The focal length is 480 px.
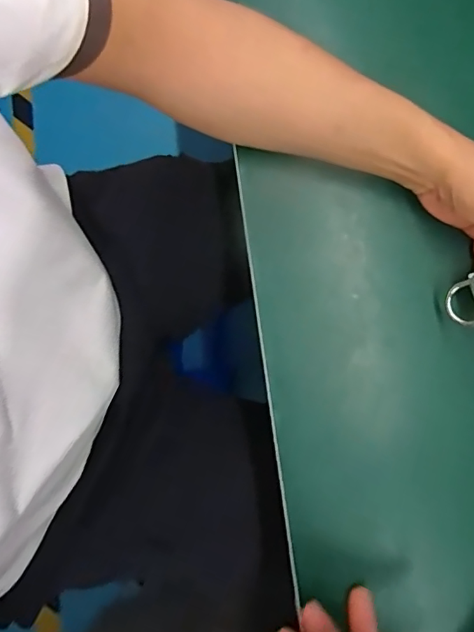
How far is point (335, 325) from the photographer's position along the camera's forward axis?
0.389m

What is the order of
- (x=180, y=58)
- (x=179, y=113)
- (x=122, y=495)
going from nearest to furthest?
(x=180, y=58) → (x=179, y=113) → (x=122, y=495)

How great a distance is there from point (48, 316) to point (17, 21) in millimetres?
190

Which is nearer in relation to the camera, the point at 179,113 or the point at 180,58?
the point at 180,58

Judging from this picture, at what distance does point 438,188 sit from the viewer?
32.4 cm

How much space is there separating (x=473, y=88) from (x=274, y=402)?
1.247 ft

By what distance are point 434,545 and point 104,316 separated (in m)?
0.303

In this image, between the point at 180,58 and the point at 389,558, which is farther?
the point at 389,558

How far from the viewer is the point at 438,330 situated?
0.377 m

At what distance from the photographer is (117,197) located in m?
0.568

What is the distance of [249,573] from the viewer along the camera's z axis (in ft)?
1.648

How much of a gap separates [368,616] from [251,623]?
133 mm

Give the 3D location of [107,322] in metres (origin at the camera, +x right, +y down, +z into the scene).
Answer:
(-0.097, -0.004, 0.419)

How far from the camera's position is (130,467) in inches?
21.72

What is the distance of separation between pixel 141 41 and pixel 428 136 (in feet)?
0.700

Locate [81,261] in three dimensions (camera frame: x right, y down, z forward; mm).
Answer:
(-109, -48, 379)

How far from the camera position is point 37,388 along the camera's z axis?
1.213 feet

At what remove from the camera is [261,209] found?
1.274 feet

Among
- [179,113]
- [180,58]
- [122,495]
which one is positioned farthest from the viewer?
[122,495]

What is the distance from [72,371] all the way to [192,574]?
0.226m

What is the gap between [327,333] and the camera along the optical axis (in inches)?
15.32

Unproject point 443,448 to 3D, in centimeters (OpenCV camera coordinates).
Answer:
(16.4, 9.7, 38.9)
